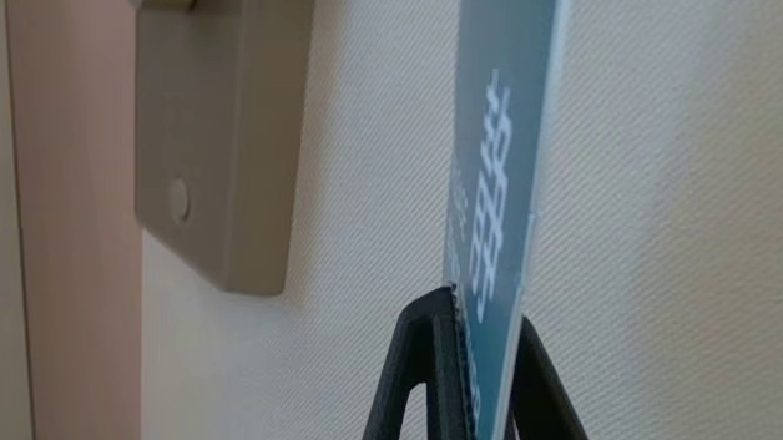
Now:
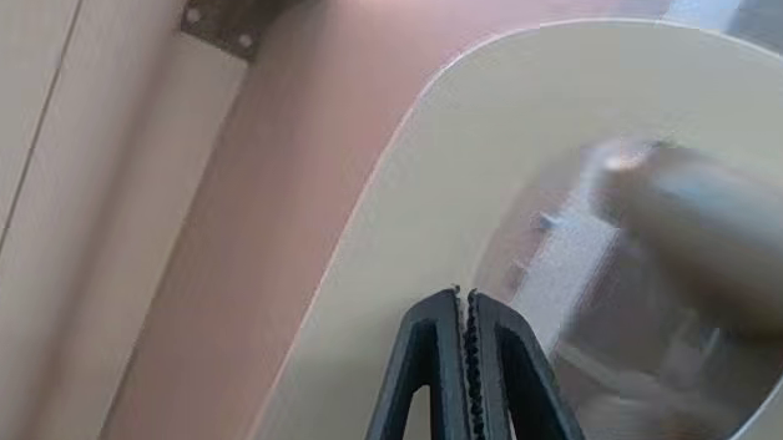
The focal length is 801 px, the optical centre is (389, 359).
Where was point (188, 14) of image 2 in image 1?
out of view
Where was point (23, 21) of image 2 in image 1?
out of view
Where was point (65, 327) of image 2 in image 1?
out of view
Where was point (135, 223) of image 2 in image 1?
out of view
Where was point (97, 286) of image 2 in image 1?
out of view
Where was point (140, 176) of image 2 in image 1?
out of view
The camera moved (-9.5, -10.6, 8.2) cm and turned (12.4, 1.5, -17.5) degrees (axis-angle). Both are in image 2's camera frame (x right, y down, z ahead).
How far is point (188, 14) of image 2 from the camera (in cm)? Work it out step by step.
In image 1: out of view, so can't triangulate
Depth by eye ≈ 42.1 cm
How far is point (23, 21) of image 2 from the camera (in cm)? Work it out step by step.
In image 1: out of view, so can't triangulate
Depth by eye ≈ 36.6 cm
